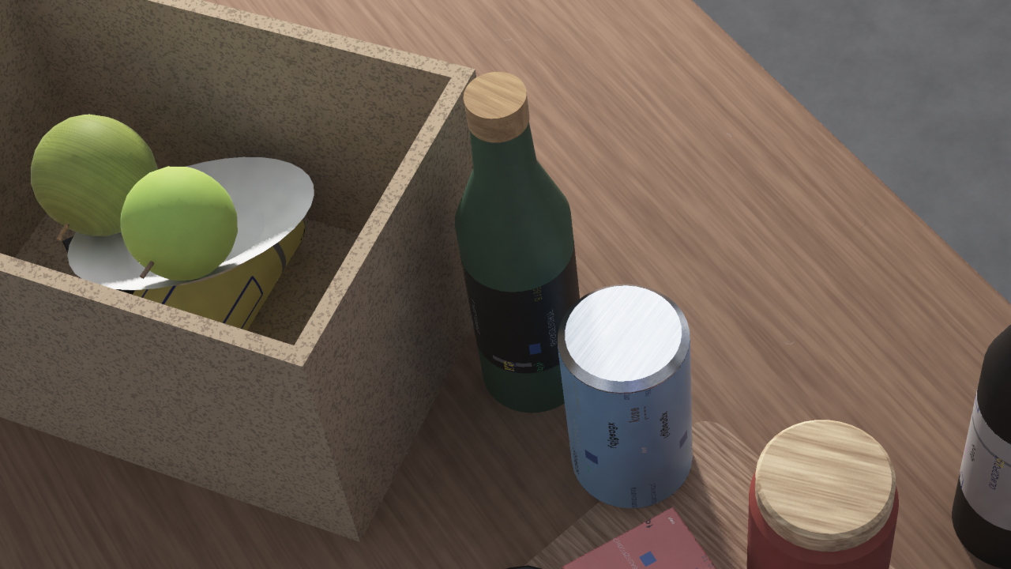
The distance from the camera to the can at 627,394 is 87.5cm.
Seen from the camera, the jar at 822,500 lies at a depth of 80.9cm.
The range from the camera to the surface at 354,492 is 94.4cm.
The distance from the camera to the bottle at 514,249 comes out to 89.7cm.
Going straight from the surface at 351,81 to the bottle at 514,249 covers 15.2cm.
Straight-line distance, the jar at 822,500 to the can at 627,394: 11.5cm.
The depth of the surface at 313,302 is 107.0cm.
From the viewpoint of this photo, the surface at 451,450 is 100.3cm away.
